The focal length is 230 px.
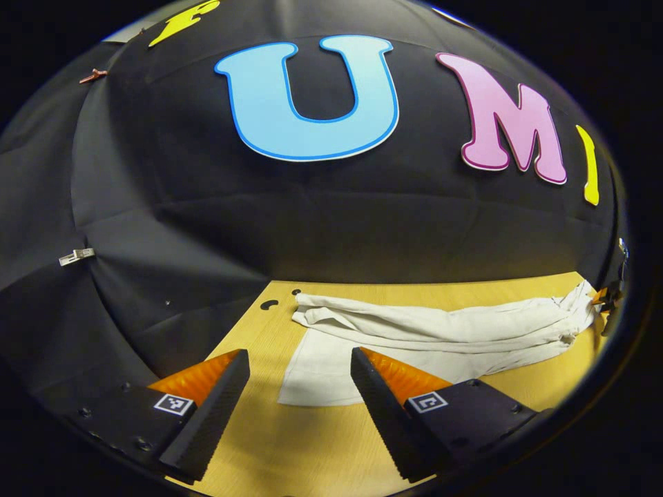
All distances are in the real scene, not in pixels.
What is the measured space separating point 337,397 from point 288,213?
38.1 cm

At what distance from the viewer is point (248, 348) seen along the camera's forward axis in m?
0.35

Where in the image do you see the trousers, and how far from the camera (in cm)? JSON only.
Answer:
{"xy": [444, 327], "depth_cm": 36.6}

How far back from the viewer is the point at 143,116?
0.916 feet

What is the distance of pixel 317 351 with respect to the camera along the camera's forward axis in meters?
0.35

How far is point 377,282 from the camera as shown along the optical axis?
0.55 metres

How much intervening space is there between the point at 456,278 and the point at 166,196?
2.443 ft

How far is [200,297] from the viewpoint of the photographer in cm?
53.0

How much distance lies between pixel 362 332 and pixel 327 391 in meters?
0.15

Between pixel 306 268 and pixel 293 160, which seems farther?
pixel 306 268

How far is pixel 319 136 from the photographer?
31.6 centimetres

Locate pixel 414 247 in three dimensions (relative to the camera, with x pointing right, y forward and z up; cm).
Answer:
(18.1, 45.5, 0.3)

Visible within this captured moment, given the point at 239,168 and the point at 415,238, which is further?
the point at 415,238

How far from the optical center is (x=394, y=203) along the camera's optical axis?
1.283 ft

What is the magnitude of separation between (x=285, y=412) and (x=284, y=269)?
15.54 inches

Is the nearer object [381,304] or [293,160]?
[293,160]

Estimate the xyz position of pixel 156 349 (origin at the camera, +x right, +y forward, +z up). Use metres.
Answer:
(-0.481, 0.414, -0.331)

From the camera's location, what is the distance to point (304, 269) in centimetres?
54.8

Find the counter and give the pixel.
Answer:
(284, 442)
